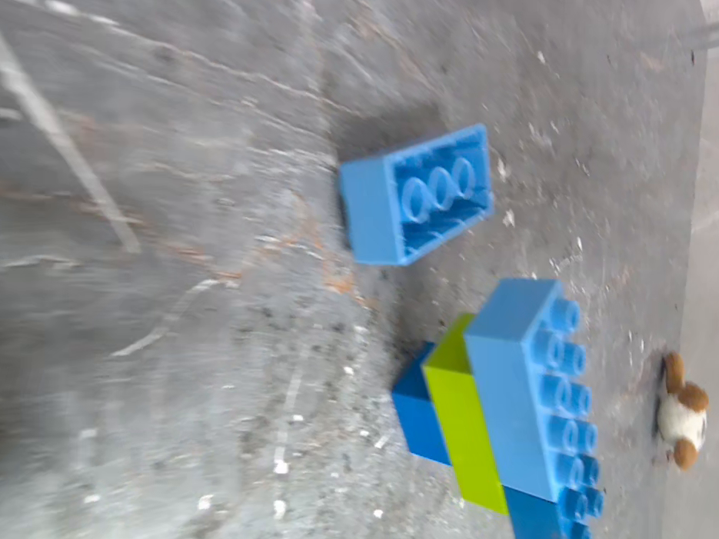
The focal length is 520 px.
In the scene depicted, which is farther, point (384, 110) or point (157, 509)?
point (384, 110)

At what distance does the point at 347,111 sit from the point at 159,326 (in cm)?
9.6

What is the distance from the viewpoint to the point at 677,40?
582mm

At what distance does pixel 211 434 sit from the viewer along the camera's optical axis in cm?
13.7

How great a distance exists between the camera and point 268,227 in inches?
5.98

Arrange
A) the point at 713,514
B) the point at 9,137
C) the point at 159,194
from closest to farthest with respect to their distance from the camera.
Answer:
1. the point at 9,137
2. the point at 159,194
3. the point at 713,514

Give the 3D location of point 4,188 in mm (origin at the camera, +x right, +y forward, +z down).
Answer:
(-72, 96, -15)

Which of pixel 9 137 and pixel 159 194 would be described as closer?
pixel 9 137

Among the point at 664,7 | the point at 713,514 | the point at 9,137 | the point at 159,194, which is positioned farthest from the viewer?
the point at 713,514

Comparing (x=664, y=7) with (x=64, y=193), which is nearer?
(x=64, y=193)

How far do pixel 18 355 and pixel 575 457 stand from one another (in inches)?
6.77

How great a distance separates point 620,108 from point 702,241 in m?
0.384

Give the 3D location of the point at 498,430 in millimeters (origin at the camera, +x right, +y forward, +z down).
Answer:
(45, 178, 50)

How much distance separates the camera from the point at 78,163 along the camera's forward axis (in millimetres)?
107

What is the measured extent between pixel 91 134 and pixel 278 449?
10.0cm

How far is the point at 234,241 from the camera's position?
0.142 metres

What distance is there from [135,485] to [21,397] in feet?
0.118

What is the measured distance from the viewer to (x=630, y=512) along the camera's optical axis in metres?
0.522

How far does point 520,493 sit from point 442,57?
0.162m

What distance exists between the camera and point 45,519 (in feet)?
0.336

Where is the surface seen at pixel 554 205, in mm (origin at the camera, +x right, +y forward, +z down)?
(112, 329, -35)

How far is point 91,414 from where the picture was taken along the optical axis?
0.110 metres

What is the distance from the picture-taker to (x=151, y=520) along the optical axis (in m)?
0.123
